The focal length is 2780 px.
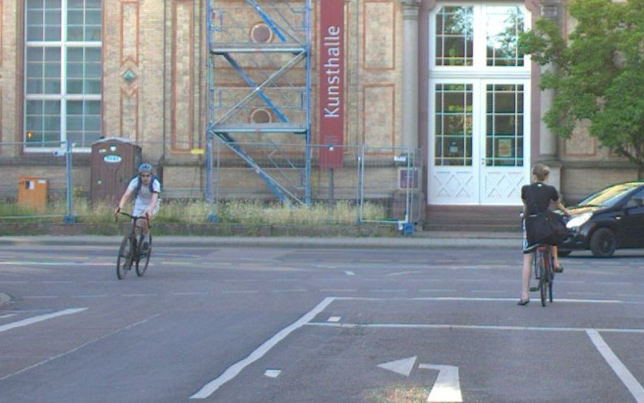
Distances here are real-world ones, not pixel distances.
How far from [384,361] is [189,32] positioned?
1961 inches

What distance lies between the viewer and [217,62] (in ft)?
237

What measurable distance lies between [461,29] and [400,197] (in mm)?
4652

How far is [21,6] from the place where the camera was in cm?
7373

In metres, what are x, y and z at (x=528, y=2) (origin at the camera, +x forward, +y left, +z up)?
(71.94, -5.33, 5.10)

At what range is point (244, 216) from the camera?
6774 cm

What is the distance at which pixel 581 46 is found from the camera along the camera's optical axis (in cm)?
6822

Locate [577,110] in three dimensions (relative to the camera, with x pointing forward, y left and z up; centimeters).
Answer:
(6808, -625, 223)

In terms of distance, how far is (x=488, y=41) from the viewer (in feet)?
237

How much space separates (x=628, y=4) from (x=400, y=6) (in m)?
7.19

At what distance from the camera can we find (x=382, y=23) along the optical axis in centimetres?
7189

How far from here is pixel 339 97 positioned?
236 feet

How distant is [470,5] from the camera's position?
7211 centimetres

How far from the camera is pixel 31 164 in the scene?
242 feet

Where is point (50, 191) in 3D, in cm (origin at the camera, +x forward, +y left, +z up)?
(7275, 705, 25)
